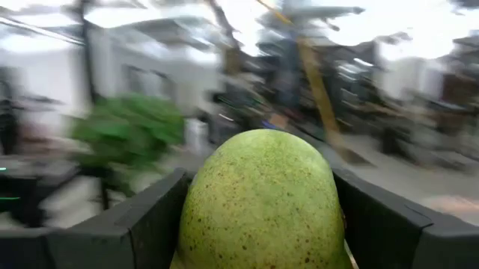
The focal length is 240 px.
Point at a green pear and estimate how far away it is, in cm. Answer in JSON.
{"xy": [261, 202], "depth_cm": 7.4}
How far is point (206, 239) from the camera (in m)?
0.074
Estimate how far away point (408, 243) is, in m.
0.064
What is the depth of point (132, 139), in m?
0.414
